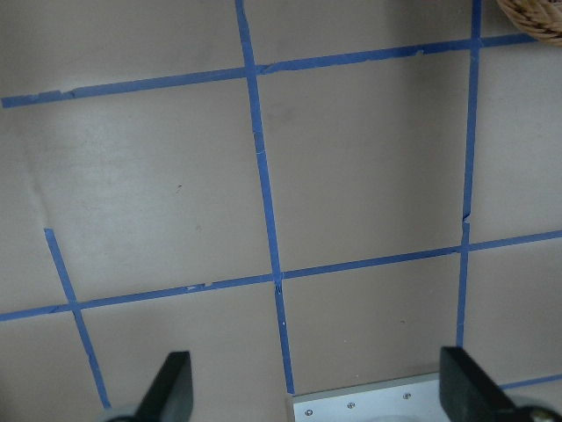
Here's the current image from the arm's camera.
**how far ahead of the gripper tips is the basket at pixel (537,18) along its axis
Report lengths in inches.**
To be level with the basket, the gripper must still advance 8.5 in.

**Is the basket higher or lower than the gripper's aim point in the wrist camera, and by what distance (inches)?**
Viewed through the wrist-mounted camera, the basket is displaced vertically from the gripper's boresight by 8.1 in up.

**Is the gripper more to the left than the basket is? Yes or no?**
Yes.

